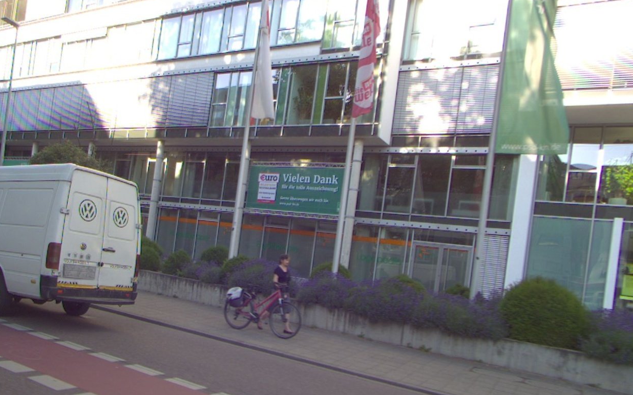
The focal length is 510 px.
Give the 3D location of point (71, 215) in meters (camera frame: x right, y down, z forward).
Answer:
(-3.73, 0.24, 7.33)

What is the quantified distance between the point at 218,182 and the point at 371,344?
20.4 meters

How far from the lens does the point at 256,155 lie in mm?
24928

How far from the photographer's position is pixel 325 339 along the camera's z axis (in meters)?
10.5

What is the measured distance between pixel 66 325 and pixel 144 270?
5.71ft

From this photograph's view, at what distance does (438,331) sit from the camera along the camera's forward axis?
10442 mm

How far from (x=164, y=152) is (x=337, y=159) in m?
9.93

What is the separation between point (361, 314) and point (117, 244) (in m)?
5.52

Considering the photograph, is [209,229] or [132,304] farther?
[209,229]

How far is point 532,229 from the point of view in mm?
19340

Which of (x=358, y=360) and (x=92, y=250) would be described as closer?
(x=92, y=250)

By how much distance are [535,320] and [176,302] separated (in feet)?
27.8

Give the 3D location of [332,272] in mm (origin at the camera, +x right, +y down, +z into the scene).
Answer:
(381, 1910, 13254)

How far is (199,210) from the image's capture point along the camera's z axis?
84.9 feet

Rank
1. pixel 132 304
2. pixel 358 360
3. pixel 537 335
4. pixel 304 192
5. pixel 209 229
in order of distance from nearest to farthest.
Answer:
pixel 132 304, pixel 358 360, pixel 537 335, pixel 304 192, pixel 209 229

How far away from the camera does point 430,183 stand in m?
28.7

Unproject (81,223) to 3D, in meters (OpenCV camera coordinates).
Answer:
(-3.58, 0.36, 7.34)

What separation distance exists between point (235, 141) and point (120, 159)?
9.08m

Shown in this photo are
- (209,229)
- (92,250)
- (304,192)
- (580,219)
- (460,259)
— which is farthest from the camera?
(209,229)

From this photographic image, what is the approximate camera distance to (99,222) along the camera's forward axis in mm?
7596

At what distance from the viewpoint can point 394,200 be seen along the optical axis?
2193 centimetres

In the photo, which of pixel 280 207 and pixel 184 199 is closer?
pixel 280 207

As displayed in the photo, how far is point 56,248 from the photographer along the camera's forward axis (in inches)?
287
